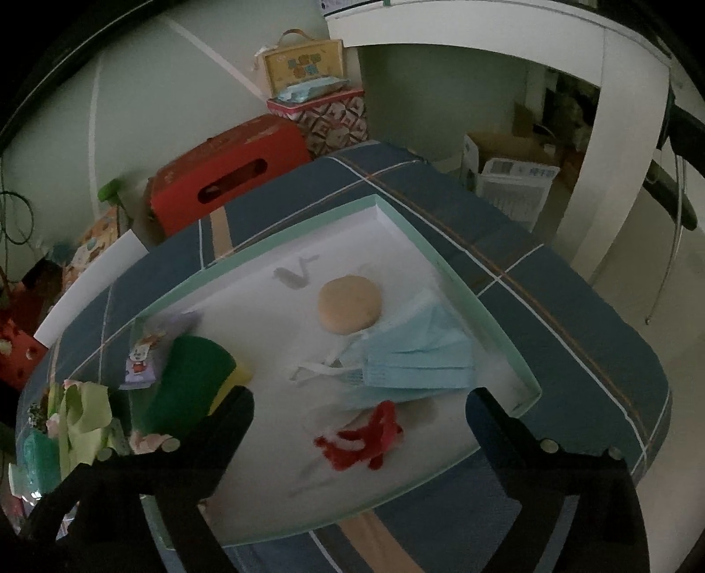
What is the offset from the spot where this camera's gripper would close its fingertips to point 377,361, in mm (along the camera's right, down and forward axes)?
(11, -7, 28)

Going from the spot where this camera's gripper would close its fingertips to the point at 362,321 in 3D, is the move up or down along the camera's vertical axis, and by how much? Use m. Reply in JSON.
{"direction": "up", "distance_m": 0.029}

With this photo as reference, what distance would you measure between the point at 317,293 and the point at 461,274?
0.413ft

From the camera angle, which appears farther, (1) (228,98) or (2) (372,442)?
(1) (228,98)

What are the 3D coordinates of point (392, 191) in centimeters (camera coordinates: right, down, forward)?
(4.3, -14.6, 30.5)

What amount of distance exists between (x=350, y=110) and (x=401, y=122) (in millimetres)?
381

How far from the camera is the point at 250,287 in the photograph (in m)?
0.25

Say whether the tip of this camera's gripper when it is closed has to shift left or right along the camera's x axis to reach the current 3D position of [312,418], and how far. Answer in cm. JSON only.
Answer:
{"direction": "left", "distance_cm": 3.2}

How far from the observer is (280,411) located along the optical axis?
0.18 m

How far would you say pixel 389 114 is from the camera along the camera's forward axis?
75.0 cm

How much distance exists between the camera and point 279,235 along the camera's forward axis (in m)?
0.24

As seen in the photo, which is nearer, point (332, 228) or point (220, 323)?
point (220, 323)

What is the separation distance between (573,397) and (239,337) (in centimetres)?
28.1

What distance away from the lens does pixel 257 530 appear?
0.14 metres

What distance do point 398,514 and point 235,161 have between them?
0.57 metres

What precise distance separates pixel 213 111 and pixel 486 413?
0.80m

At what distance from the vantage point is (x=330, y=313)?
0.688ft

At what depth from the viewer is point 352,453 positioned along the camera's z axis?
0.13 metres

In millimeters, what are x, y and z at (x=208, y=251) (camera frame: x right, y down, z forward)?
(-191, -76, 304)

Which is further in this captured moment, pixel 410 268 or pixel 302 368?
pixel 410 268

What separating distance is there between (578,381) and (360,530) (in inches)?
7.67

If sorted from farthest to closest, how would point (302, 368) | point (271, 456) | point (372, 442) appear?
point (302, 368)
point (271, 456)
point (372, 442)

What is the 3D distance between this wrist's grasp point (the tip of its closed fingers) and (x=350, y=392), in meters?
0.04

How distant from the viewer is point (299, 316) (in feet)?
0.73

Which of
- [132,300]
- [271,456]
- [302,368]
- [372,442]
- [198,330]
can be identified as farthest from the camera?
[132,300]

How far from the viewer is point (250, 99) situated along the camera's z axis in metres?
0.51

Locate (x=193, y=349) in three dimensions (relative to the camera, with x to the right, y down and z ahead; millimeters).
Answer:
(-130, 31, 186)
